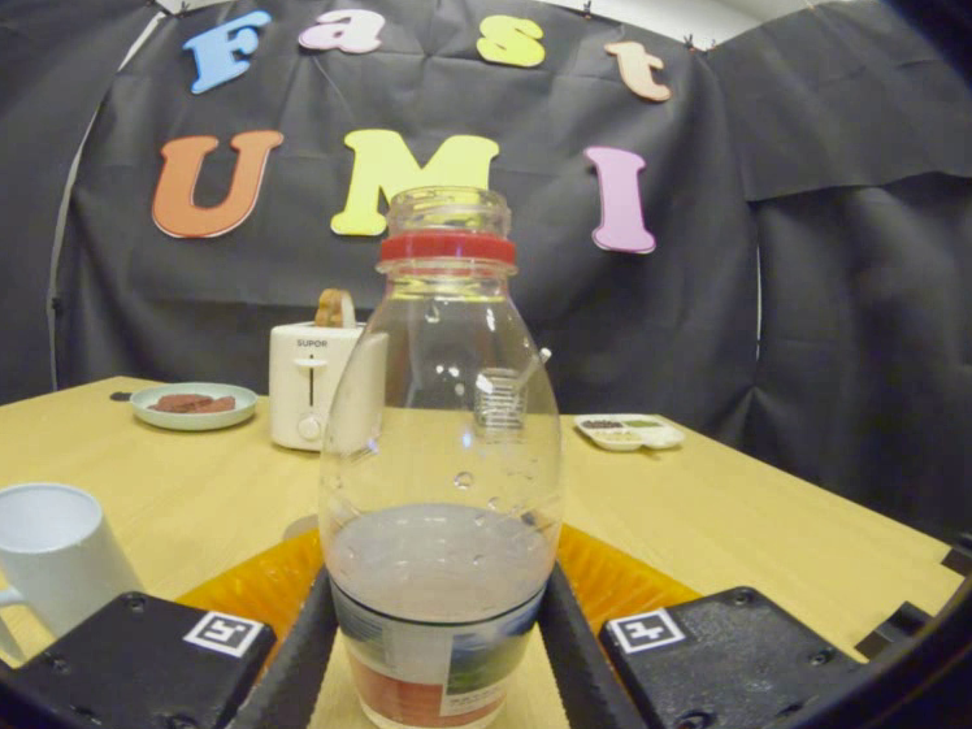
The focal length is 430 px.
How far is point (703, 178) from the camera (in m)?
0.86
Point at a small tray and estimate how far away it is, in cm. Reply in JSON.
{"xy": [623, 433], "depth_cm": 56.3}
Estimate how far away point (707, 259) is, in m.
0.87
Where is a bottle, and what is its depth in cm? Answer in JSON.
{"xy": [443, 429], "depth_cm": 8.6}
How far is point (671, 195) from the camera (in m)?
0.86
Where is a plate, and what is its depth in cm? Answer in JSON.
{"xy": [172, 420], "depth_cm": 44.4}
